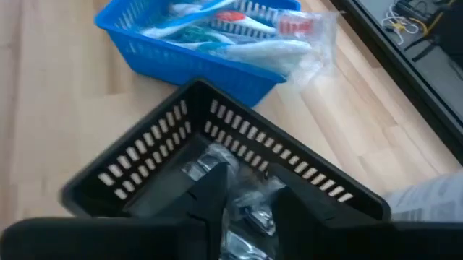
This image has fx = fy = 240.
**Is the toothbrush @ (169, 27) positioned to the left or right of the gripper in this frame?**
left

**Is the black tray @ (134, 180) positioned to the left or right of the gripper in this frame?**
left

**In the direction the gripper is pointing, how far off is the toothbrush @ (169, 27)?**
0.122m

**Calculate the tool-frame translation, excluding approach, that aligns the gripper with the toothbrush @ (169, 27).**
left by 0.061m, up by 0.069m

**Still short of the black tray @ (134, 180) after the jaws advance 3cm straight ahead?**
yep

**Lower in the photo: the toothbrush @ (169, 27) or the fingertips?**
the fingertips

